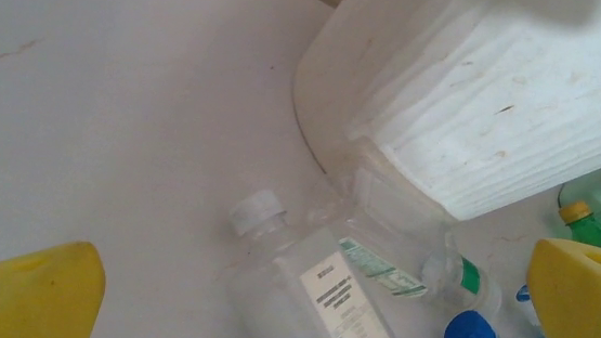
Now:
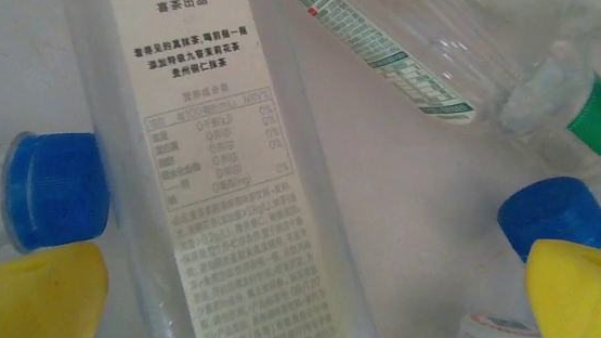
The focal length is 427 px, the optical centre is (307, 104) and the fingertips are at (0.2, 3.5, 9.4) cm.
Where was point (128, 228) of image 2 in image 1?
out of view
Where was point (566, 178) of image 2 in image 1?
[467, 311]
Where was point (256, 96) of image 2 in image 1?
[365, 308]
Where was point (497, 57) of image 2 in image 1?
[429, 259]
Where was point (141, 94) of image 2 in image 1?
[326, 321]
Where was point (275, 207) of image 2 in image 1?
out of view
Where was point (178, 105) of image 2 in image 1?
[341, 322]
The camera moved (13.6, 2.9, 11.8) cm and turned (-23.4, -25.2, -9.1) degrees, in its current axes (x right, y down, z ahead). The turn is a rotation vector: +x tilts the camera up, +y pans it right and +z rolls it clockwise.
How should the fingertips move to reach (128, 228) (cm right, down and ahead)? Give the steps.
Match in image 1: out of view, so can't triangulate
Depth by eye ≈ 10.0 cm
Right of the camera = (x − centre x) × depth / focal length = (128 − 307) × 10.0 / 427 = -4.2 cm
Down from the camera = (y − centre y) × depth / focal length = (228 − 104) × 10.0 / 427 = 2.9 cm
From the fingertips = (right, down, depth) − fingertips = (-4.2, 2.9, 10.0) − (0.2, 3.5, 9.4) = (-4.4, -0.6, 0.6) cm
If I closed now, would that point be between the fingertips? maybe
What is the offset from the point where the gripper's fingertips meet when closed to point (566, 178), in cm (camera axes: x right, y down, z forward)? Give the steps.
Match in image 1: (467, 311)
Lens distortion: small
Corrected for the turn = (467, 311) rotated by (23.4, 25.2, 9.1) degrees = (668, 190)
Parallax in x = 668 − 566 = 102 px
Pixels from centre = 668 − 307 = 361 px
Depth = (focal length × move right − pixels from centre × move ahead) / parallax = (427 × 13.6 − 361 × 11.8) / 102 = (5807.2 − 4259.8) / 102 = 1547.4 / 102 = 15.2 cm
Right of the camera ≈ 9.4 cm
Down from the camera ≈ 2.7 cm
From the fingertips = (right, down, depth) − fingertips = (9.4, 2.7, 15.2) − (0.2, 3.5, 9.4) = (9.2, -0.8, 5.8) cm
If I closed now, would that point be between the fingertips? no
